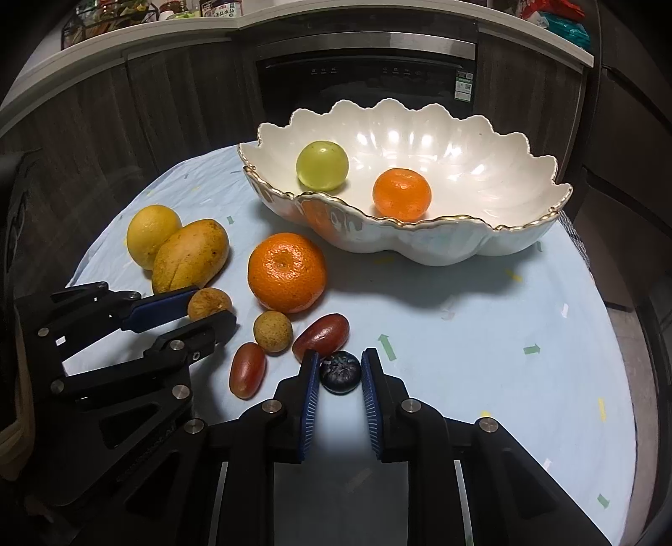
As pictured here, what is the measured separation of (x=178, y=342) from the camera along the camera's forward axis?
0.326 feet

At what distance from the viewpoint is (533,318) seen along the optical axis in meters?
0.134

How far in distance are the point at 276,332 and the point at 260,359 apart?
0.017 meters

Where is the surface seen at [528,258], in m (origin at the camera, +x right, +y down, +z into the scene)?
(0.153, -0.024, 0.168)

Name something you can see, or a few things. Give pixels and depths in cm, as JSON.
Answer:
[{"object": "pale blue tablecloth", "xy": [461, 336], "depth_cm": 13.4}, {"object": "small dark blue round blueberry", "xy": [339, 372], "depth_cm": 11.9}, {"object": "green round fruit", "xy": [322, 164], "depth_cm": 20.1}, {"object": "small orange mandarin", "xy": [402, 194], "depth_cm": 17.1}, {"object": "big orange mandarin", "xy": [287, 271], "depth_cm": 13.5}, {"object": "smaller tan round fruit", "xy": [274, 331], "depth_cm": 12.8}]

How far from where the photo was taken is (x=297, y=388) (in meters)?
0.090

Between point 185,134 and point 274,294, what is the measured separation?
554 mm

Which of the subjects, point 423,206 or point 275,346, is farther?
point 423,206

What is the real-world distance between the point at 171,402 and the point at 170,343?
0.111 feet

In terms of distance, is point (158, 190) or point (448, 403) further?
point (158, 190)

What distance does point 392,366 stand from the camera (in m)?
0.128

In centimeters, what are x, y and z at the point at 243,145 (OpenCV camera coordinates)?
(-7.9, -11.7, 17.8)

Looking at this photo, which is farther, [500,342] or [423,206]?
[423,206]

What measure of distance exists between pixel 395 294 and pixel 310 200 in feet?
0.257

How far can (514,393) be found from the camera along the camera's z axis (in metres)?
0.107

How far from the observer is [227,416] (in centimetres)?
11.3

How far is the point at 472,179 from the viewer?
0.785 feet

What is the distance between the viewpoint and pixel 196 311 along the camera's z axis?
0.434 ft
